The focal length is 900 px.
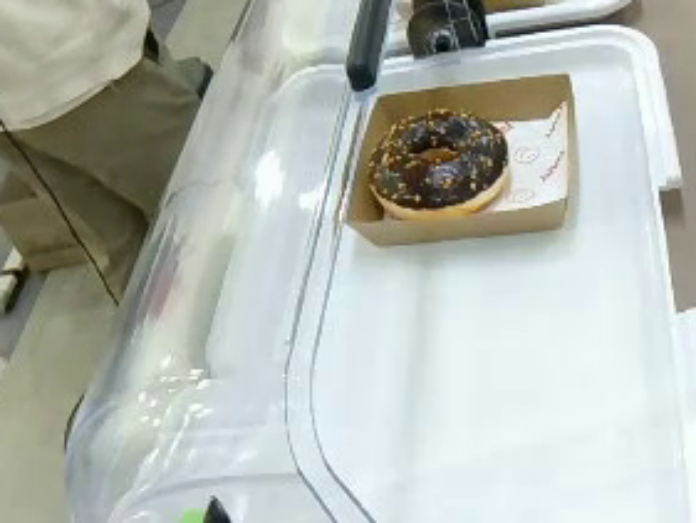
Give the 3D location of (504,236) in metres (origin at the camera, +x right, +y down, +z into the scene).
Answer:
(0.096, -0.015, 0.549)

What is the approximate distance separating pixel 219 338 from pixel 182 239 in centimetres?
6.2

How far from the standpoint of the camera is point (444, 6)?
2.134ft

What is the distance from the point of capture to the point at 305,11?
0.436m

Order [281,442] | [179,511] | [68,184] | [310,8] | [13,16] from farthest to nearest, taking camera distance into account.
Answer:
[68,184], [13,16], [310,8], [179,511], [281,442]

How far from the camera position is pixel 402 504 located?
44.6 centimetres

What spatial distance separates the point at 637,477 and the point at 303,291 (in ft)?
0.690

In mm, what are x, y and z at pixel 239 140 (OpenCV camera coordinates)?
(-47, -52, 382)

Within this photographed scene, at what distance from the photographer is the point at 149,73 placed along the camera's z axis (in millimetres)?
1140

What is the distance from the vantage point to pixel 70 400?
5.981ft

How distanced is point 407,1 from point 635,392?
13.93 inches

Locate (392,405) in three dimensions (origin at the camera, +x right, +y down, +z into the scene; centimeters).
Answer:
(2.4, 7.9, 49.0)

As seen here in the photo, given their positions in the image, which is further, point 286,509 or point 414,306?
point 414,306

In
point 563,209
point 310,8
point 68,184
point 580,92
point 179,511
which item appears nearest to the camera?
point 179,511

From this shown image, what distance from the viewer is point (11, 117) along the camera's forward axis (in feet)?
3.467

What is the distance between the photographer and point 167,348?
0.325 m

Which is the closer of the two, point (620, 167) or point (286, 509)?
point (286, 509)

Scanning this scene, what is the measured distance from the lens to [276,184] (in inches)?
13.71

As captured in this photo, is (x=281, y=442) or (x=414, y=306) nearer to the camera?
(x=281, y=442)

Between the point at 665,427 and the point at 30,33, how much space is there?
33.47 inches

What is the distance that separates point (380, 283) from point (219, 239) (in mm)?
222

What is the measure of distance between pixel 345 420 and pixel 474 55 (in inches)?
11.92

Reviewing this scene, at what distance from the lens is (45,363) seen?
75.86 inches
